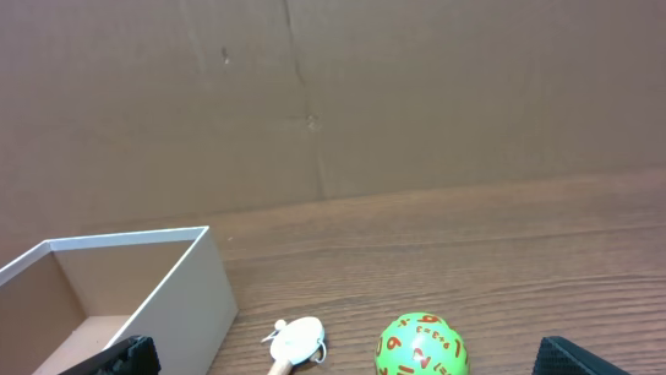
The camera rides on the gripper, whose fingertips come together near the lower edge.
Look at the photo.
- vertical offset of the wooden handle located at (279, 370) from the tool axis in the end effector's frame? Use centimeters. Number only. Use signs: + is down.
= 17.7
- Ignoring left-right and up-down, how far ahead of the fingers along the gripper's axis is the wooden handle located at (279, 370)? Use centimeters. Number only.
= 16.7
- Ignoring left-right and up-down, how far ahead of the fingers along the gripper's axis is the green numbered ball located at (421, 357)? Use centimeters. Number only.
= 12.1
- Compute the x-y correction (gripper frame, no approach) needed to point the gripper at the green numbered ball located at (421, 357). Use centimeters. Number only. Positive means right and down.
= 5.1, 11.7
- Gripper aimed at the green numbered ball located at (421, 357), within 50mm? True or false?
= false
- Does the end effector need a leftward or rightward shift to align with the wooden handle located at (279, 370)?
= left
